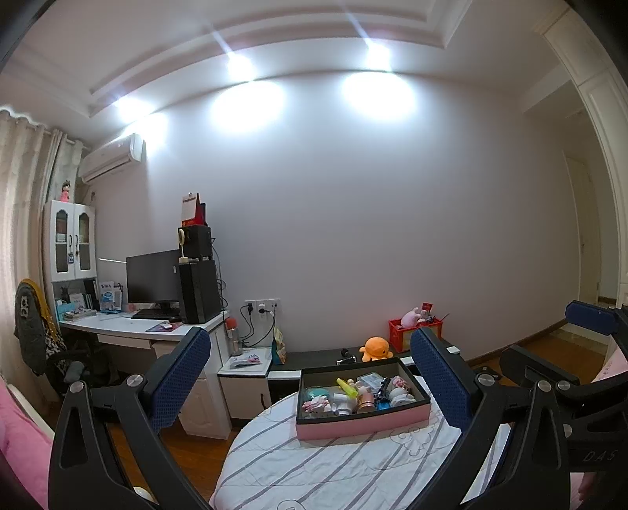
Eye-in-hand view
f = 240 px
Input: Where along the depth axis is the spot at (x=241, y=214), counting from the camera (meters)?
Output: 1.61
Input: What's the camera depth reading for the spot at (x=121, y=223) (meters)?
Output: 1.65
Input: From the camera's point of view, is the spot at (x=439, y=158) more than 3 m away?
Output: no
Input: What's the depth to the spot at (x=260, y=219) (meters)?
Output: 1.60
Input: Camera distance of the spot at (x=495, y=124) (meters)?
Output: 1.53
